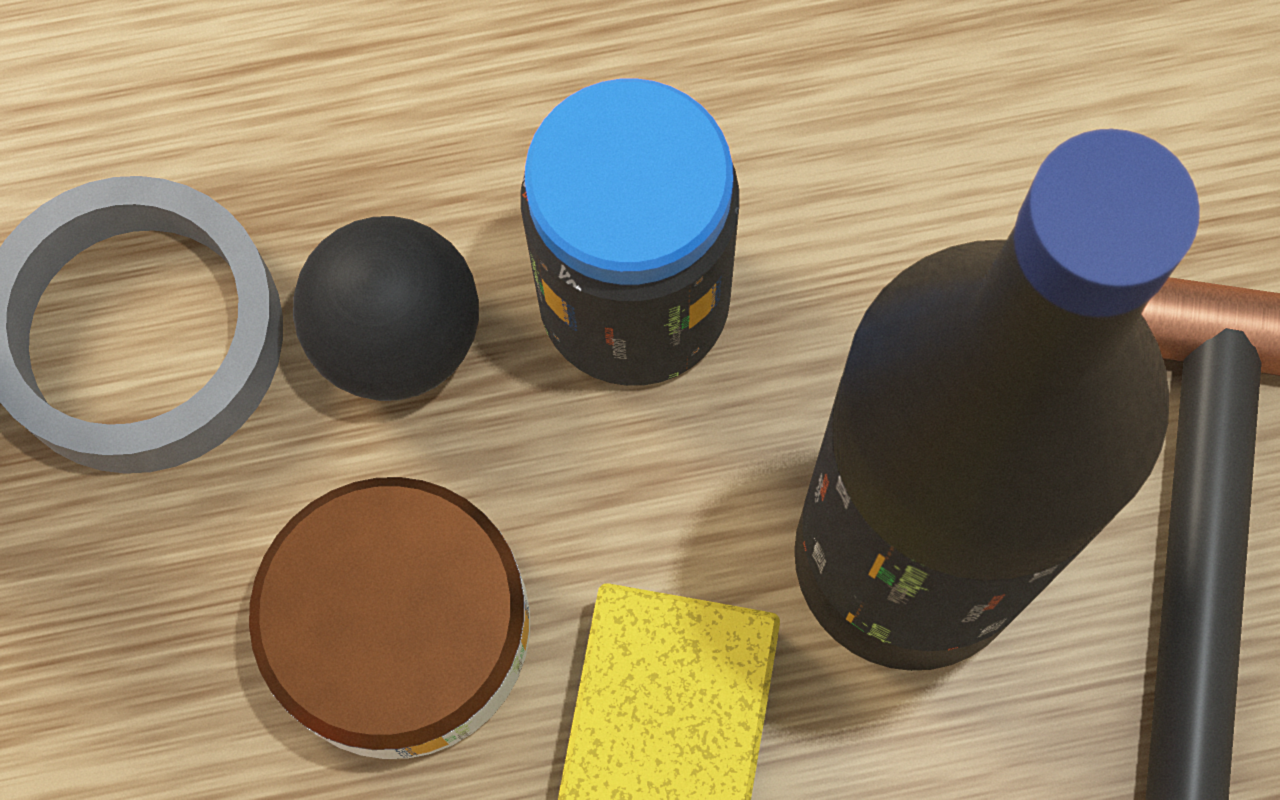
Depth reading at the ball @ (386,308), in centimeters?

60.1

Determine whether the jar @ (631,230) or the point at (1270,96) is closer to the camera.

jar @ (631,230)

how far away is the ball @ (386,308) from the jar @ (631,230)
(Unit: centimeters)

9.3

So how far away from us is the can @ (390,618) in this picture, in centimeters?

59.7

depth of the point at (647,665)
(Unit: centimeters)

60.0

